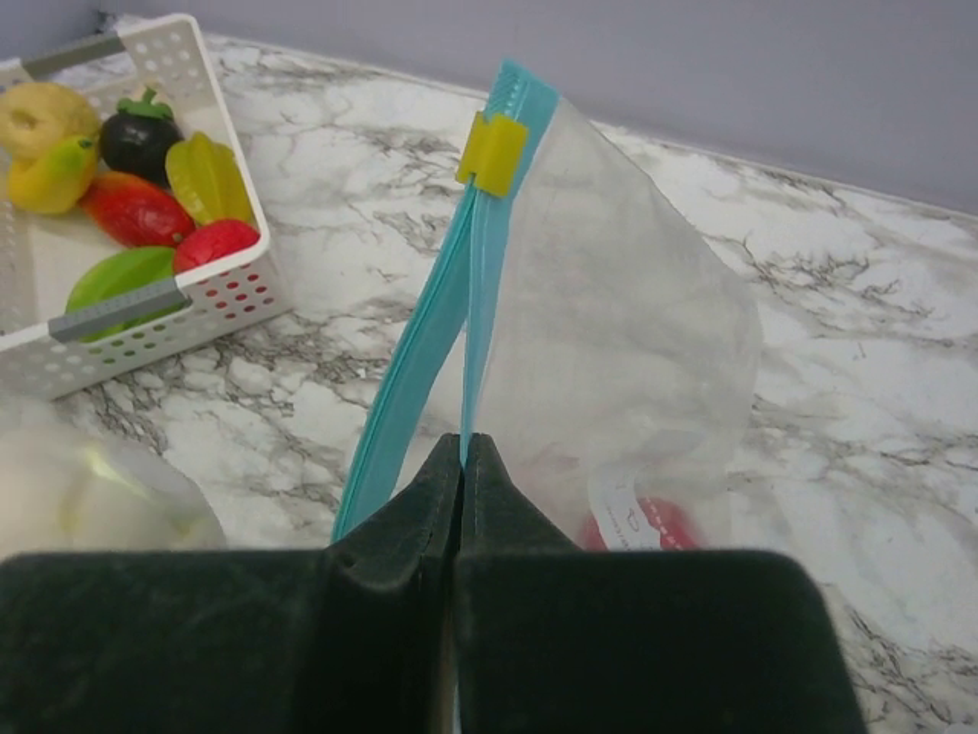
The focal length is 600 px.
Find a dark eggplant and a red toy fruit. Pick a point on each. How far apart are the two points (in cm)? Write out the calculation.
Dark eggplant: at (138, 136), depth ≈ 48.1 cm
Red toy fruit: at (133, 210), depth ≈ 45.6 cm
Offset in the image plane ≈ 6.7 cm
Depth offset = 48.1 - 45.6 = 2.5 cm
Straight-line distance = √(offset in the image plane² + depth offset²) = √(6.7² + 2.5²) = 7.2 cm
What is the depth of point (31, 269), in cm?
47.4
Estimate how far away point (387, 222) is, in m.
0.50
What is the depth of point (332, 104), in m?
0.58
